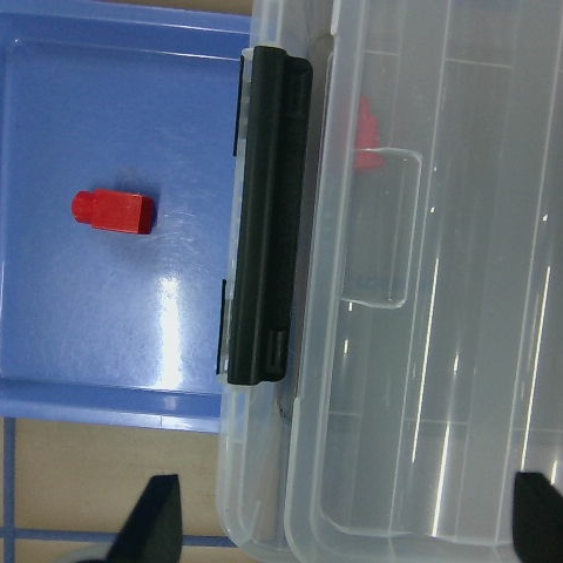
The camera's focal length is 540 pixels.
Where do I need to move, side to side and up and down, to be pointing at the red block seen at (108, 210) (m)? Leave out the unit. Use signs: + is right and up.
(-0.169, 0.086)
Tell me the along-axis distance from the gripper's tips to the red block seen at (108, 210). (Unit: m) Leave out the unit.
0.277
